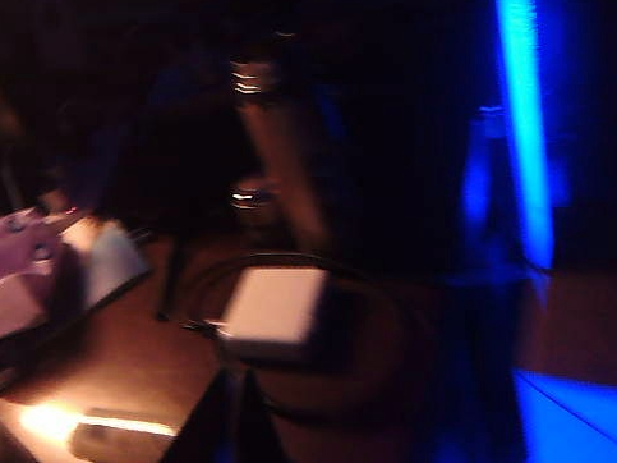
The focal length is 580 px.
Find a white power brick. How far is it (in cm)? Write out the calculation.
Pixel: (274, 308)
Edges: (263, 359), (279, 267)
Span in pixels = sqrt((279 - 263)**2 + (359 - 267)**2) = 93 px
Physical span ~ 8.3 cm
Depth = focal length * physical span / span in pixels = 580 * 8.3 / 93 = 51.8 cm
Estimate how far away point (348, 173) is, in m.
0.517
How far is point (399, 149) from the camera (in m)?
0.662
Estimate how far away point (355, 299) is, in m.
0.511
